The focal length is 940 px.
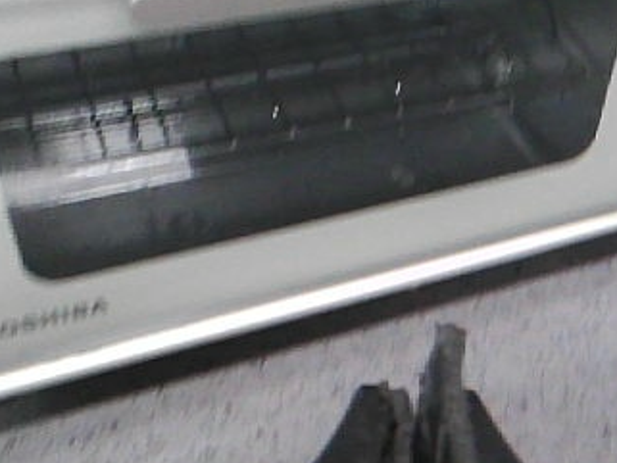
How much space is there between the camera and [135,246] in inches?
13.07

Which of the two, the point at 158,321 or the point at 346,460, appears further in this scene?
the point at 158,321

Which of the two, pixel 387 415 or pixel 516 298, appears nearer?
pixel 387 415

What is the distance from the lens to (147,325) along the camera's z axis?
356 millimetres

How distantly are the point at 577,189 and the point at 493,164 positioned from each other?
0.049 m

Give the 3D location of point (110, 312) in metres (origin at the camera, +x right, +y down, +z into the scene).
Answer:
(-0.070, 0.029, 0.347)

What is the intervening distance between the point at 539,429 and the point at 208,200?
0.156 m

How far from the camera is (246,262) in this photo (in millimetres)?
354

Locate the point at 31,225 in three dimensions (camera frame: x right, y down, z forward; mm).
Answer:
(-86, -2, 313)

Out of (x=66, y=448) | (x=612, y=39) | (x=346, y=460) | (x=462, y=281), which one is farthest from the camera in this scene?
(x=462, y=281)

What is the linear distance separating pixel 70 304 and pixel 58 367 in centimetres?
2.7

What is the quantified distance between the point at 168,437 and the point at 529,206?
0.171 metres

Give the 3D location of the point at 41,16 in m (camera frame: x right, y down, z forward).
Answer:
(-0.071, -0.058, 0.267)

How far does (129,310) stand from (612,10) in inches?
8.05

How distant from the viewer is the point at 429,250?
1.252 ft

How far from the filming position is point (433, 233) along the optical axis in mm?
377

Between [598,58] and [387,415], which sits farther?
[598,58]

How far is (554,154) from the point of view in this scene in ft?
1.217

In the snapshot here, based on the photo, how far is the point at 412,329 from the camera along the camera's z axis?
40.5cm

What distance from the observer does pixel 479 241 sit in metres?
0.388

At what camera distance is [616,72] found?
0.351 meters

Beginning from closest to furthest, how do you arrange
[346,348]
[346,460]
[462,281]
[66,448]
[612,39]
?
[346,460]
[612,39]
[66,448]
[346,348]
[462,281]

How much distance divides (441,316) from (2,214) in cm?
18.8
